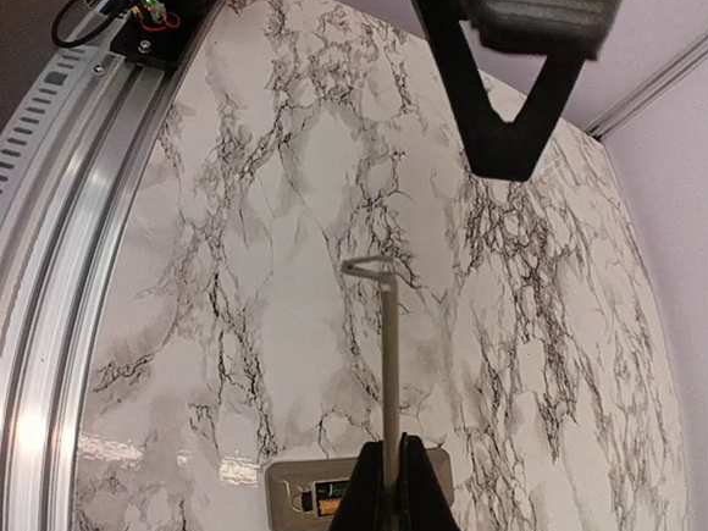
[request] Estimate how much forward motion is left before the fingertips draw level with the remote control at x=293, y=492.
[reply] around 6.3 centimetres
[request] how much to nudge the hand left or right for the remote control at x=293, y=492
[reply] 5.3 centimetres left
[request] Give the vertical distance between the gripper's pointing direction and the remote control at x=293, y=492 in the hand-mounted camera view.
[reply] 13.4 centimetres down
